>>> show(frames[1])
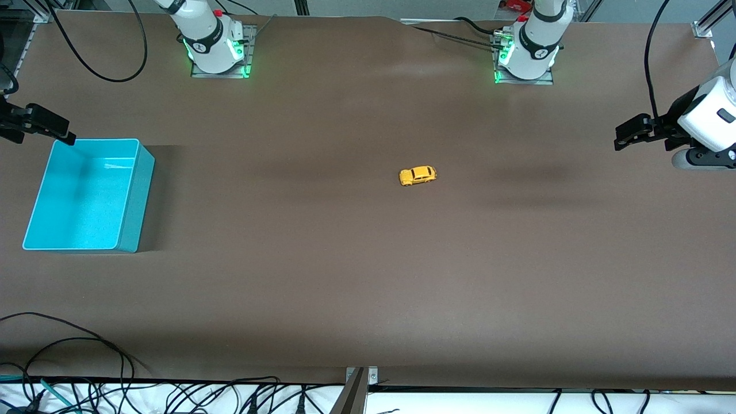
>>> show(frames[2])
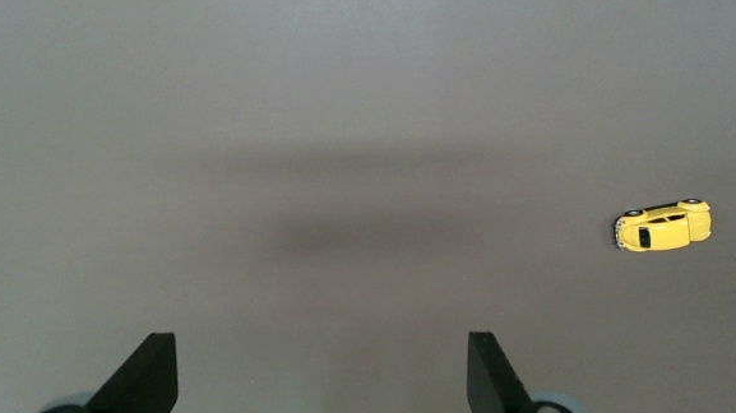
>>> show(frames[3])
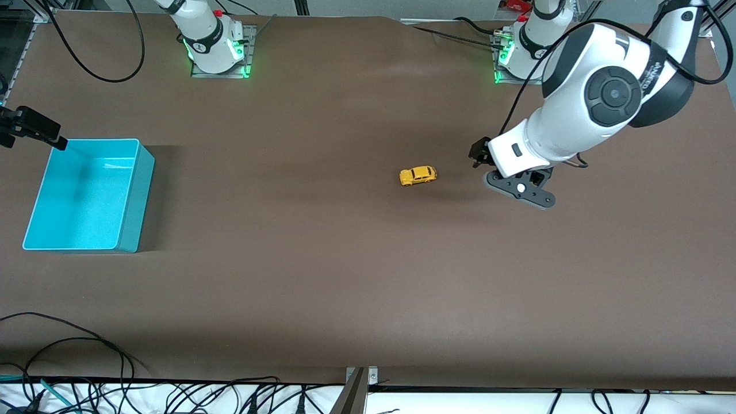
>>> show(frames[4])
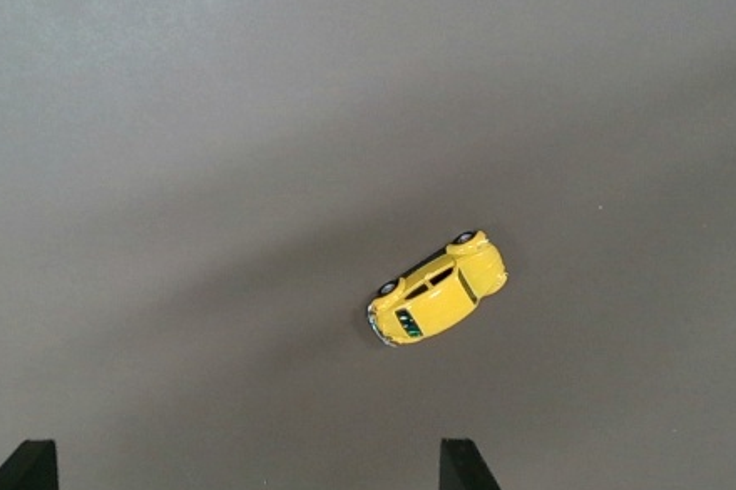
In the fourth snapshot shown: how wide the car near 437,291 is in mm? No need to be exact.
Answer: 51
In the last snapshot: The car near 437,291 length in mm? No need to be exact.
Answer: 110
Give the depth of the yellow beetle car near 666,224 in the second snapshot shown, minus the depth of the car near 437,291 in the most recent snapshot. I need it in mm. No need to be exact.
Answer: 91
